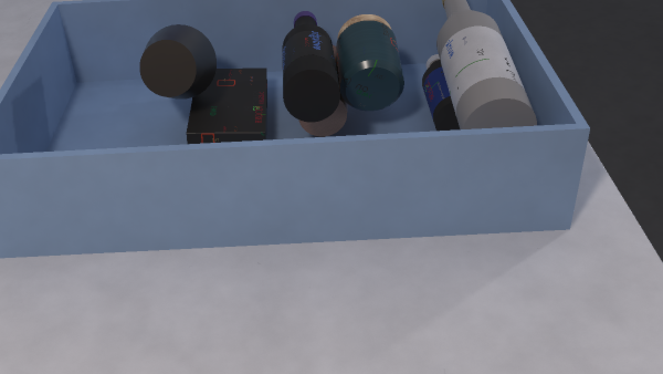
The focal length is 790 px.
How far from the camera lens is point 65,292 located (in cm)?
75.8

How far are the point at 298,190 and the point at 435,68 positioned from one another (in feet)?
1.067

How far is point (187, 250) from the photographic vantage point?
0.807 metres

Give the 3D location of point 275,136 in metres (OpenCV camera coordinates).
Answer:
(-0.070, -0.063, 0.984)

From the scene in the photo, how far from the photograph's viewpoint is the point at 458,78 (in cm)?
86.9

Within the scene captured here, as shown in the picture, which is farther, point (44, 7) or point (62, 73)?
point (44, 7)

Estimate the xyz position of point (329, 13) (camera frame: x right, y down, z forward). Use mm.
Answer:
(-3, -236, 1087)

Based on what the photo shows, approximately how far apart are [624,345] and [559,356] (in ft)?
0.194

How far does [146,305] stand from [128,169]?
132 mm

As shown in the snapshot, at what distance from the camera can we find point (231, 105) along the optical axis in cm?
97.1

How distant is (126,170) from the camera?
0.751m

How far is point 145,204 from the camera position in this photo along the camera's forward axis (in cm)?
77.5

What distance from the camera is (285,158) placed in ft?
2.474

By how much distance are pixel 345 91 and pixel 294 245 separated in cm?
21.1

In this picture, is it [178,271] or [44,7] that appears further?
[44,7]

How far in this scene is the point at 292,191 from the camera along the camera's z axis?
77.6 cm
